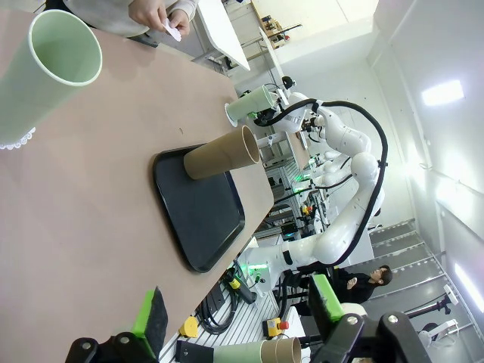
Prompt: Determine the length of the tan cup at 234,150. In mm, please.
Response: 169

